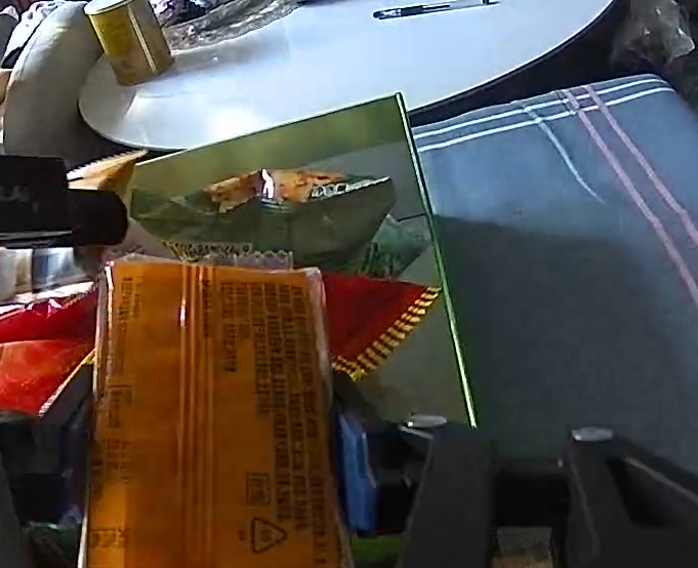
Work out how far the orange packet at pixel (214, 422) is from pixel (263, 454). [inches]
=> 0.4
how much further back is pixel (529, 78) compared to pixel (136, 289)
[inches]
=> 21.9
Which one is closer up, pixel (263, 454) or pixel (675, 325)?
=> pixel (263, 454)
